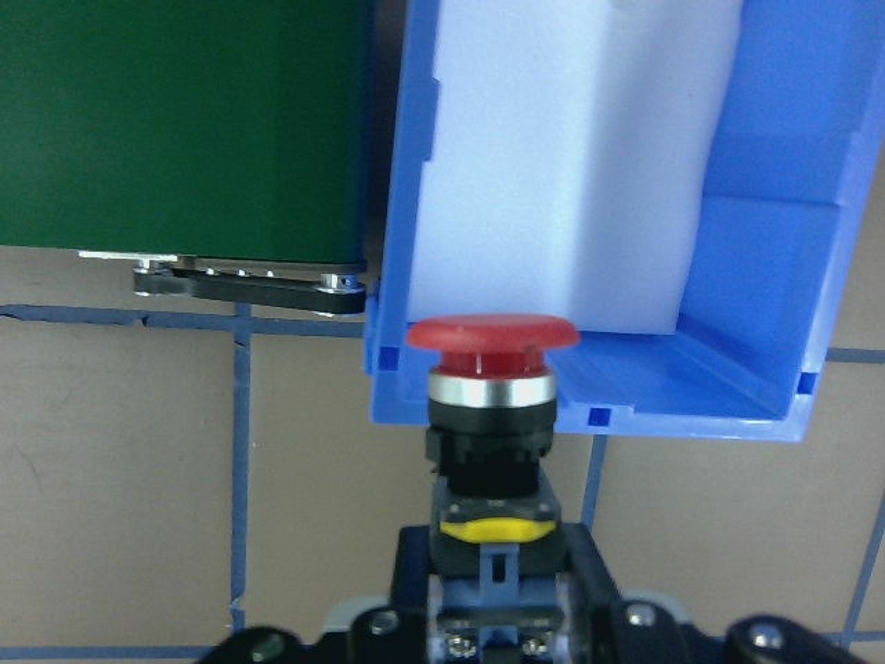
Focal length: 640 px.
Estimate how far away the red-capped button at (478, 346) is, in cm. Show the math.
Physical size ~ 3.5 cm
Endpoints: (414, 346), (566, 346)
Size in pixels = 566 - 414 = 152 px
Depth = focal length * physical size / size in pixels = 640 * 3.5 / 152 = 14.7 cm
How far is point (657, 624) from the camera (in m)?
0.11
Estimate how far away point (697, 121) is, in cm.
35.6
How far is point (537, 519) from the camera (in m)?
0.13
